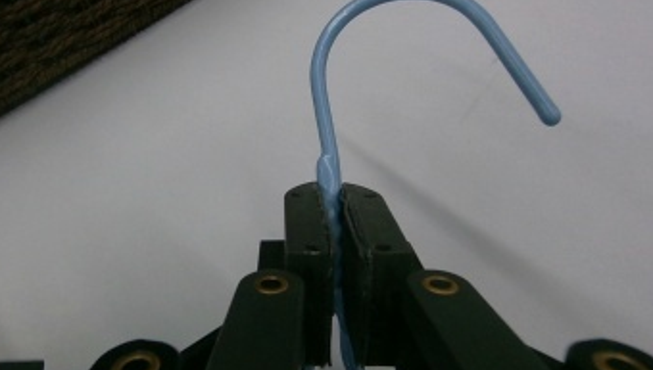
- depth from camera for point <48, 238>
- The camera sees point <48, 238> at a depth of 167 millimetres.
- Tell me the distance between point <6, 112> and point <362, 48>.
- Point <6, 112> and point <362, 48> are 194 millimetres apart.
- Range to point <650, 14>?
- The estimated depth of point <650, 14> from the camera is 206 millimetres.
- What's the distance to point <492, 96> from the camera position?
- Relative to the camera, point <492, 96> sits at a depth of 187 millimetres.
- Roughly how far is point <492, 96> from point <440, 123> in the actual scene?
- The distance of point <492, 96> from point <440, 123> is about 27 millimetres.
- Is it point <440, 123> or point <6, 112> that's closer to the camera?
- Point <440, 123> and point <6, 112> differ in depth, and the closer of them is point <440, 123>.
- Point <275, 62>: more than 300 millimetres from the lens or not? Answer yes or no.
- No.
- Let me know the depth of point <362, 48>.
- The camera is separated from point <362, 48> by 214 millimetres.
